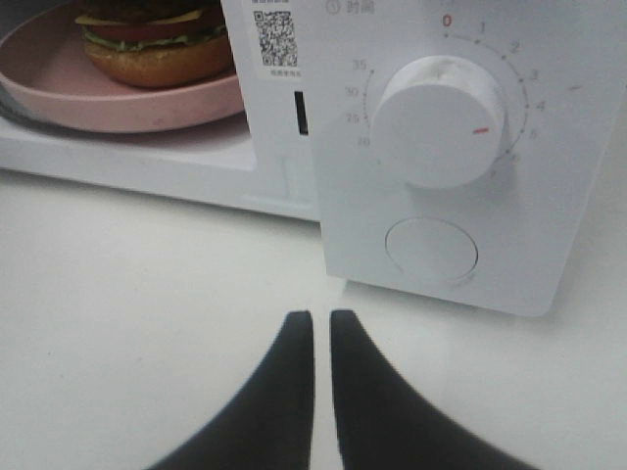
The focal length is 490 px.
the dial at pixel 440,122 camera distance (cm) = 13.5
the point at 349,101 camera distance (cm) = 15.9
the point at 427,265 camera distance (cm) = 19.7
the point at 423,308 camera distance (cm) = 23.0
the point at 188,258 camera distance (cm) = 26.9
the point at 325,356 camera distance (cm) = 21.5
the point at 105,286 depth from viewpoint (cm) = 25.8
